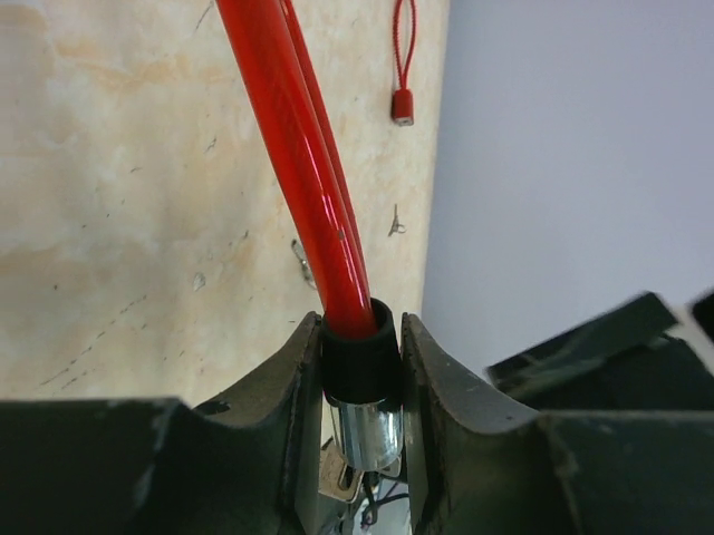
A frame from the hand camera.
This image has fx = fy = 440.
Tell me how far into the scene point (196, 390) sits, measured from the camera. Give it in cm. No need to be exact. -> approximately 21 cm
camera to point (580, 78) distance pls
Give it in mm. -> approximately 714 mm
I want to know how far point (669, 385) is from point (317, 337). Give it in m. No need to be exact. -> approximately 0.19 m
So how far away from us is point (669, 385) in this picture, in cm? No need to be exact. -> approximately 21 cm
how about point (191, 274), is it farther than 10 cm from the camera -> yes
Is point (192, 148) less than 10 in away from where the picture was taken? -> yes
